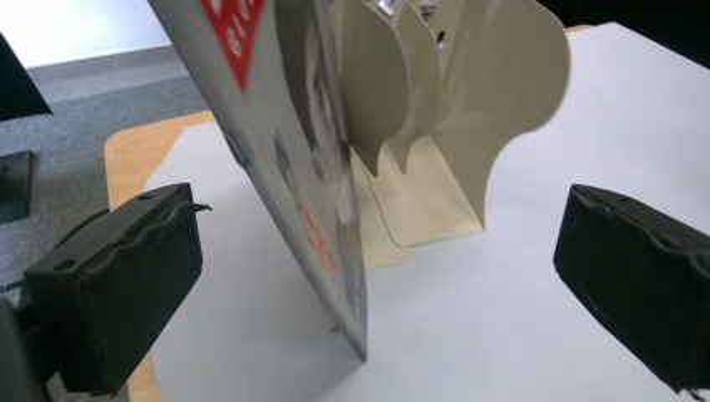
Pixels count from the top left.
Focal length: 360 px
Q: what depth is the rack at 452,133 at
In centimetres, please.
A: Approximately 35.2 cm.
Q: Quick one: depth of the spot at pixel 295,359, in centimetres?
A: Approximately 24.5 cm.
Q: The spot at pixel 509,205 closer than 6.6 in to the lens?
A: No.
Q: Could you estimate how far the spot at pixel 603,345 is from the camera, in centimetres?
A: Approximately 26.2 cm.
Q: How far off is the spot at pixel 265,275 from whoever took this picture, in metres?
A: Approximately 0.283 m.
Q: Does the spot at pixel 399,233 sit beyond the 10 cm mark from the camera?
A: Yes.
